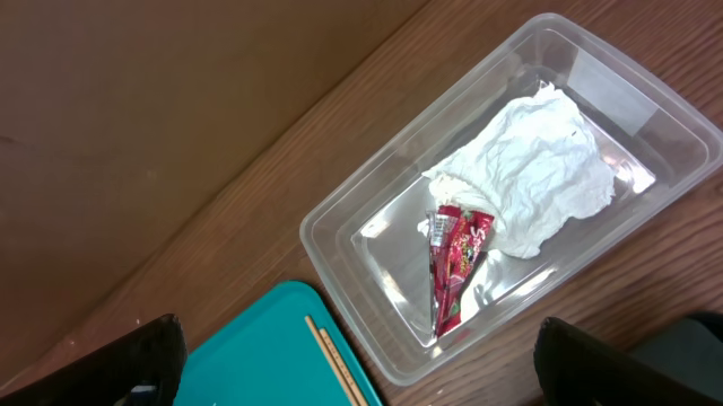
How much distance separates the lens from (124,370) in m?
0.072

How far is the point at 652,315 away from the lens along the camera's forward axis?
33.5cm

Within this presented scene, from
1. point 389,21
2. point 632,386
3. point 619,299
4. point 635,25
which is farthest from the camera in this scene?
point 389,21

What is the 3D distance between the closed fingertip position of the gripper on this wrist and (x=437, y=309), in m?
0.297

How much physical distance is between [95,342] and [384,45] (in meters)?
0.677

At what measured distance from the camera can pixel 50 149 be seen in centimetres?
37.0

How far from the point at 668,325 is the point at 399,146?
294mm

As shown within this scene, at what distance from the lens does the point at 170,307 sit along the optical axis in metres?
0.569

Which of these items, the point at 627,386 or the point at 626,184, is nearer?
the point at 627,386

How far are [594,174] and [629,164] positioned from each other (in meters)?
0.034

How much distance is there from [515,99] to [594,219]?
15.0cm

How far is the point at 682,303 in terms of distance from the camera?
32.7cm

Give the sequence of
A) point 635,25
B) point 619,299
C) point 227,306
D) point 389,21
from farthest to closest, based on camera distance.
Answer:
point 227,306, point 389,21, point 635,25, point 619,299

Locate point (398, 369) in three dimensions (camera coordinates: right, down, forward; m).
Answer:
(0.036, 0.153, 0.333)

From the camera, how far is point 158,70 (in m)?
0.369

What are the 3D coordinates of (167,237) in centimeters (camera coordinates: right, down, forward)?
(-30.8, 5.8, 59.1)

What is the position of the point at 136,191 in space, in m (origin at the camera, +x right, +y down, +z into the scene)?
(-0.292, -0.014, 0.478)

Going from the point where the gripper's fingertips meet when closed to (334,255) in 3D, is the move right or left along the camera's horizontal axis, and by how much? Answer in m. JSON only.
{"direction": "left", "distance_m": 0.027}

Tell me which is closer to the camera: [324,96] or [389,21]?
[389,21]

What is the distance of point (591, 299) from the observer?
35.5 centimetres

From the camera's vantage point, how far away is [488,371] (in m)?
0.379

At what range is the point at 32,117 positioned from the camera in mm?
338

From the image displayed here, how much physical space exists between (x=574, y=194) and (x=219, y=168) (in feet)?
1.478

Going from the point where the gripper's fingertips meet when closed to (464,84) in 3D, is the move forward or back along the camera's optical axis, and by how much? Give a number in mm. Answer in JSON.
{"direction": "forward", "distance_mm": 243}

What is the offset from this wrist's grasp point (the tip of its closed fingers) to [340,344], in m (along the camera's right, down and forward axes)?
(-0.021, 0.137, 0.344)

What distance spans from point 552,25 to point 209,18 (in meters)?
0.319
